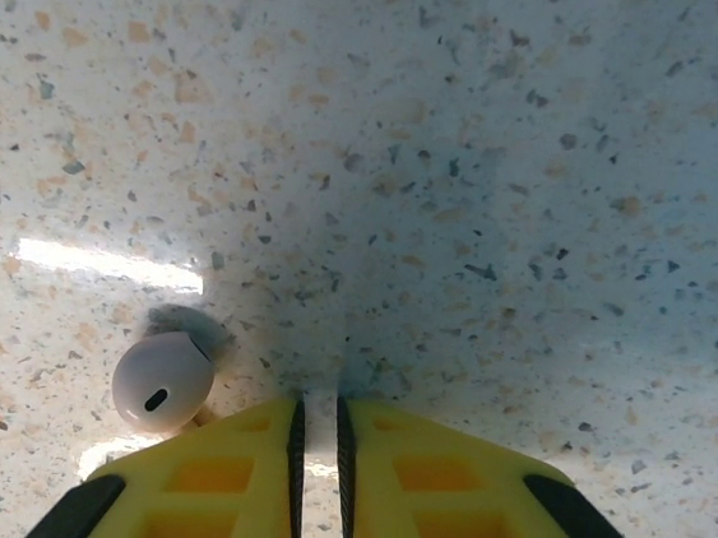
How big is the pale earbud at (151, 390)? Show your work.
Real size ≈ 1.7 cm
Opposite edges: (121, 416), (200, 351)
Apparent size = √((200 − 121)² + (416 − 351)²) = 102 px
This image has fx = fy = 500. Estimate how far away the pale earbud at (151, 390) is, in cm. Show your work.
Depth = focal length × real size / apparent size = 500 × 1.7 / 102 = 8.3 cm
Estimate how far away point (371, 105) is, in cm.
6.9
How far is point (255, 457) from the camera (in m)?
0.068
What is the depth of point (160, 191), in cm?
7.7
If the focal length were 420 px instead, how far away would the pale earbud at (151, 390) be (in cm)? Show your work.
Depth = focal length × real size / apparent size = 420 × 1.7 / 102 = 7.0 cm
